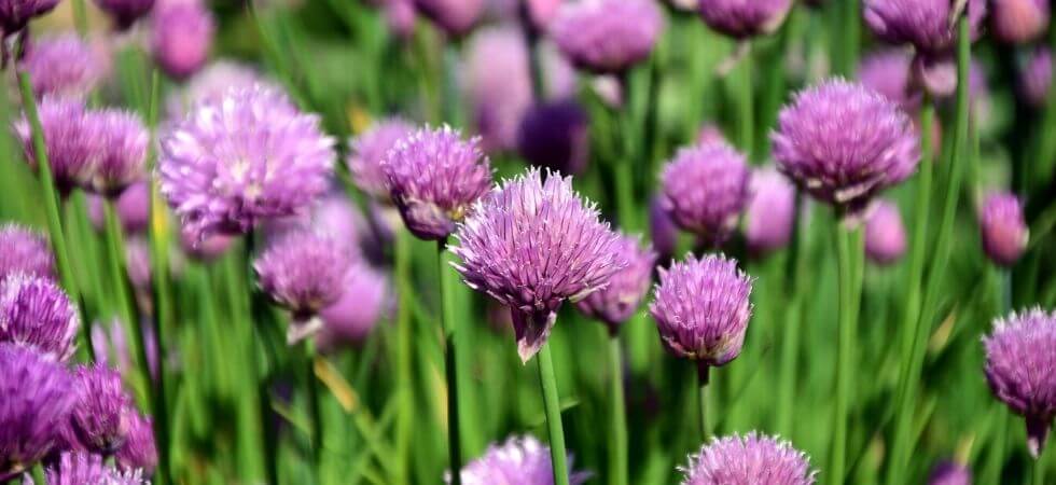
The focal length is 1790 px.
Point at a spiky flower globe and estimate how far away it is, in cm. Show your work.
Pixel: (536, 251)
Opposite edges: (533, 169), (538, 350)
Apparent span = √((538 − 533)² + (350 − 169)²) = 181 px
Physical span ≈ 3.6 cm
Depth = focal length × physical span ÷ apparent span = 1790 × 3.6 ÷ 181 = 35.6 cm
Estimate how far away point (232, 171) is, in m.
0.437
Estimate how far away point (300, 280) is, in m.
0.459
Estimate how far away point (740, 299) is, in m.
0.387
